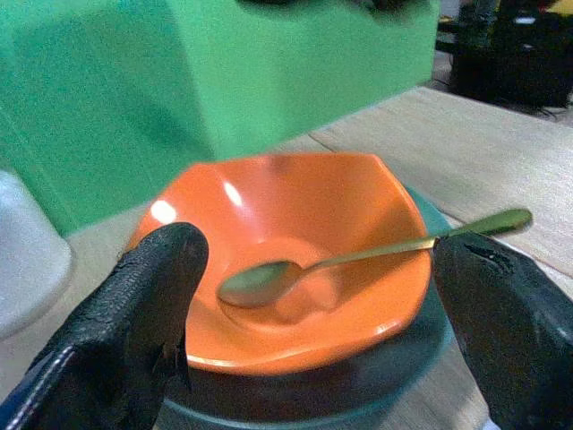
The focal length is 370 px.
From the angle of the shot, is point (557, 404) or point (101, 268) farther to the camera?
point (101, 268)

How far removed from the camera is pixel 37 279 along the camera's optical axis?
26.5cm

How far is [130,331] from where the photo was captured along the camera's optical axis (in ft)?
0.201

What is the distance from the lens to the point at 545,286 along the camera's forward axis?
0.068 metres

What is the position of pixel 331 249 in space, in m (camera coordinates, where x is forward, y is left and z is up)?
(0.268, -0.030, -0.024)

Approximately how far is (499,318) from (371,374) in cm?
12.9

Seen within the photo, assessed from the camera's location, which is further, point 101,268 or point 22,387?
point 101,268

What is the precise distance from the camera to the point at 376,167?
0.257 meters

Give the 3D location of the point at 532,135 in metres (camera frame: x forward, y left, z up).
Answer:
(0.416, -0.279, 0.095)

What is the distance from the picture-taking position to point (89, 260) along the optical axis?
1.041 feet

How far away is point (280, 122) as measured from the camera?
435mm

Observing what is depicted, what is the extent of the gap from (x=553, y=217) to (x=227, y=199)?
27.4 cm

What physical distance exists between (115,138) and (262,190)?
155 millimetres

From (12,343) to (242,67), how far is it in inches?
12.21

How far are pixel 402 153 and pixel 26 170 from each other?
36.9 cm

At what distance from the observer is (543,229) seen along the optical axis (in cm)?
29.2

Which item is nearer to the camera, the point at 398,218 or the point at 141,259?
the point at 141,259

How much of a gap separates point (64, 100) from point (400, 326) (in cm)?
30.9

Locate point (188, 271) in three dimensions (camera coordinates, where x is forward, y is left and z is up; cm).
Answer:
(8.8, 2.5, -1.3)

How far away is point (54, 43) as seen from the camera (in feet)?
0.899

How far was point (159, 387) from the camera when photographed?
73 millimetres

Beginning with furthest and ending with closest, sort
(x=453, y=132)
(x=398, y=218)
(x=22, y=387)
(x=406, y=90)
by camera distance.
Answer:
(x=406, y=90)
(x=453, y=132)
(x=398, y=218)
(x=22, y=387)

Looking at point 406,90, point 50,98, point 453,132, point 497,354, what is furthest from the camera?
point 406,90
